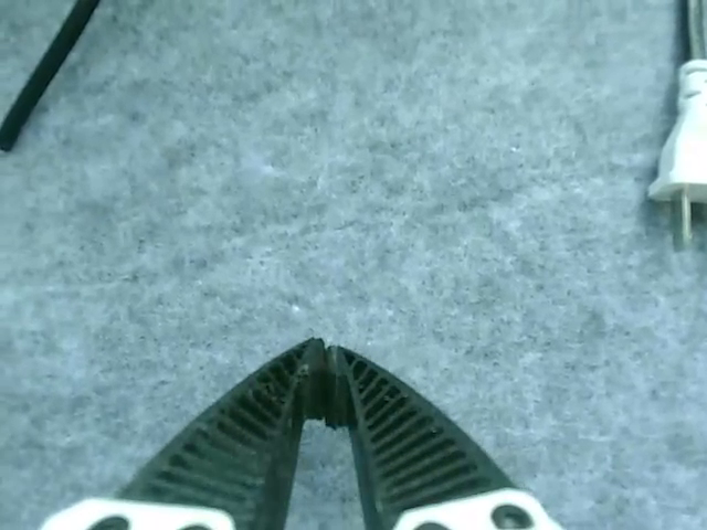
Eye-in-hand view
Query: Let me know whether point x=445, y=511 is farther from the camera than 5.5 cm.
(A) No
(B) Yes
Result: B
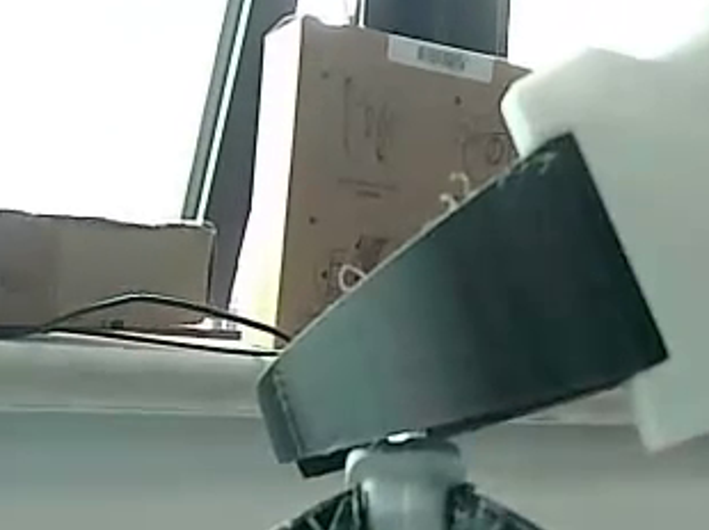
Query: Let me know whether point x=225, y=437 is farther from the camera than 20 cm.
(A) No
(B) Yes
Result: B
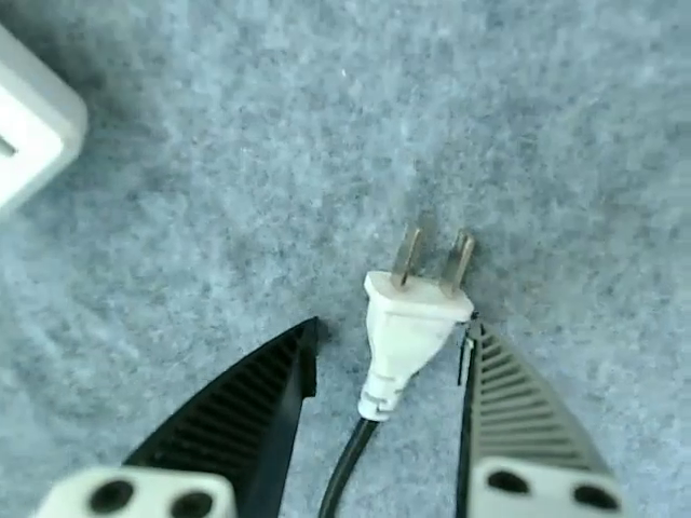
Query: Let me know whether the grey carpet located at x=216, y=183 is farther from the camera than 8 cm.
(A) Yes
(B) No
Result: A
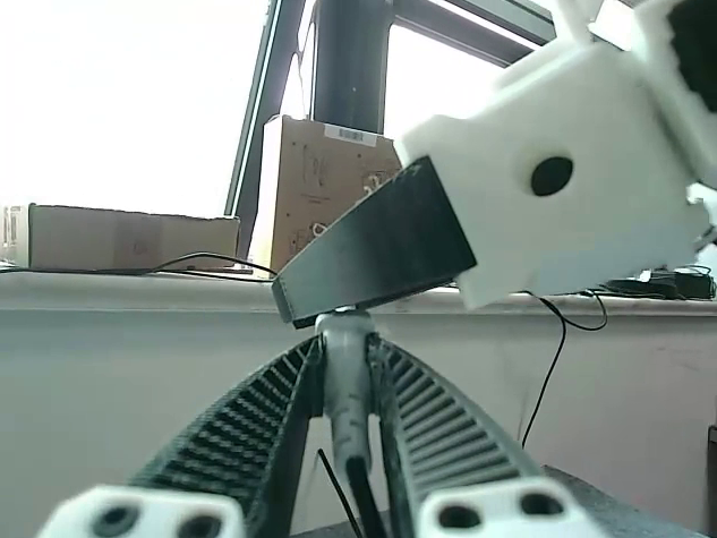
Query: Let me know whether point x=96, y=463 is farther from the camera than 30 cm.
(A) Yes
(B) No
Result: A
